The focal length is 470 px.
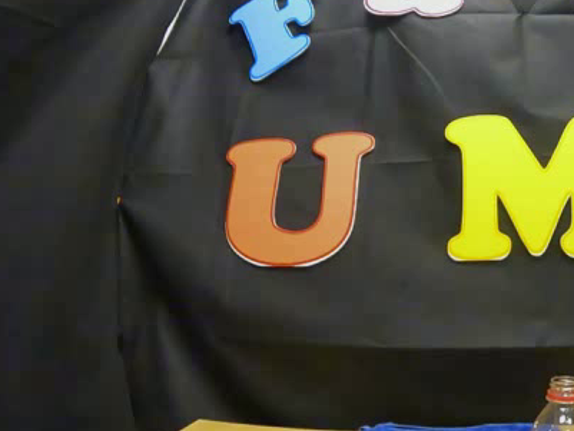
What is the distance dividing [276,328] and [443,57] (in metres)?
0.679

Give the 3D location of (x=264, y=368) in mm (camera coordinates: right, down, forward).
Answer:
(-56, 314, 812)

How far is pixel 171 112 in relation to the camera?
1050mm

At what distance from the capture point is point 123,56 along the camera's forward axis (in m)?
1.022

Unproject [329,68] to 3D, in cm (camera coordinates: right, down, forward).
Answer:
(7.2, -36.5, 96.3)

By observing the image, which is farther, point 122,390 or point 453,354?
point 122,390

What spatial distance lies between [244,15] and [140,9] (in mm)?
284

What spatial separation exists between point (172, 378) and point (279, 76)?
0.757 metres

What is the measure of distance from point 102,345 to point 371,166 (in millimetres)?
672

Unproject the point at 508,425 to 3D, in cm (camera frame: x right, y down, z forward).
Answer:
(32.6, 37.6, 58.0)

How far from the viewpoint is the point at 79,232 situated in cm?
89.1

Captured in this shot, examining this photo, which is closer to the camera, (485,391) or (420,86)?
(485,391)

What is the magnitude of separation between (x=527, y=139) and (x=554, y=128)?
59 millimetres

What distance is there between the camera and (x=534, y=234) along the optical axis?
68.0cm

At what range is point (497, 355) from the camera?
653mm

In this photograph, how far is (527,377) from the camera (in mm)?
628

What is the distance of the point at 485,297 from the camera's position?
0.687 m

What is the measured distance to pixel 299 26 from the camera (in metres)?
1.042

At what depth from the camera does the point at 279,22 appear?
3.498 ft

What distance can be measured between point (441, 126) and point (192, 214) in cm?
52.9

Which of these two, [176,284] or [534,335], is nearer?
[534,335]
